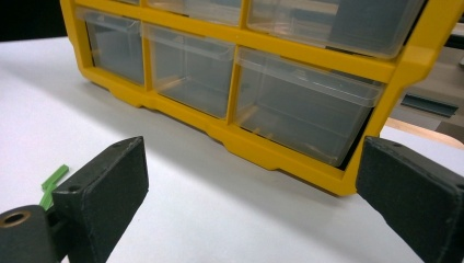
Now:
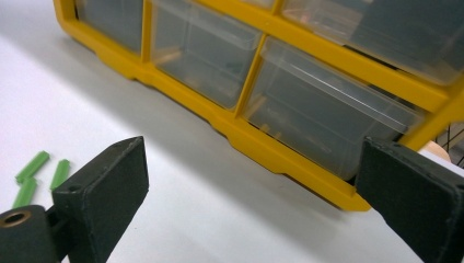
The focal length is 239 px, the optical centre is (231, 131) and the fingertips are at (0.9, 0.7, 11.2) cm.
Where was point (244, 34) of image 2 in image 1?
[221, 49]
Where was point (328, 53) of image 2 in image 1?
[292, 50]
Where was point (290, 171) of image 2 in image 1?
[283, 165]
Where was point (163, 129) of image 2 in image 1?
[165, 143]
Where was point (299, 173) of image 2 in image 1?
[291, 166]
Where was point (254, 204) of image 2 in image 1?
[250, 197]
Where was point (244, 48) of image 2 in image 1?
[221, 60]
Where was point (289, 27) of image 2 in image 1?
[256, 37]
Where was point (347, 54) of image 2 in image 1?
[307, 48]
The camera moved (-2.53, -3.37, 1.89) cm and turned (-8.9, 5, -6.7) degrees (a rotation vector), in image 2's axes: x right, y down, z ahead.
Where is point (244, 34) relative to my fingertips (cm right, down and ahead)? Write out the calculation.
In image 1: (221, 49)
Lens distortion: small
Corrected for the turn = (221, 49) rotated by (8.9, -5, 6.7) degrees = (211, 2)
Shift in x = 211 − 244 = -33 px
Pixels from centre = 211 − 231 = -20 px
Depth = (focal length × move right − pixels from centre × move ahead) / shift = (239 × (-2.53) − (-20) × 1.89) / (-33) = (-604.67 − (-37.8)) / (-33) = -566.87 / (-33) = 17.2 cm
Right of the camera = (x − centre x) × depth / focal length = (244 − 231) × 17.2 / 239 = 0.9 cm
Down from the camera = (y − centre y) × depth / focal length = (34 − 131) × 17.2 / 239 = -7.0 cm
From the fingertips = (right, down, depth) − fingertips = (0.9, -7.0, 17.2) − (0.9, 0.7, 11.2) = (0.0, -7.7, 6.0) cm
Is that point where the fingertips would close? no
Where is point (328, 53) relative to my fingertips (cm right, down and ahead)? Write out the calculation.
In image 1: (292, 50)
Lens distortion: small
Corrected for the turn = (292, 50) rotated by (8.9, -5, 6.7) degrees = (285, 15)
Shift in x = 285 − 328 = -43 px
Pixels from centre = 285 − 231 = 54 px
Depth = (focal length × move right − pixels from centre × move ahead) / shift = (239 × (-2.53) − 54 × 1.89) / (-43) = (-604.67 − 102.06) / (-43) = -706.73 / (-43) = 16.4 cm
Right of the camera = (x − centre x) × depth / focal length = (328 − 231) × 16.4 / 239 = 6.7 cm
Down from the camera = (y − centre y) × depth / focal length = (53 − 131) × 16.4 / 239 = -5.4 cm
From the fingertips = (right, down, depth) − fingertips = (6.7, -5.4, 16.4) − (0.9, 0.7, 11.2) = (5.8, -6.1, 5.2) cm
Is that point where the fingertips would close? no
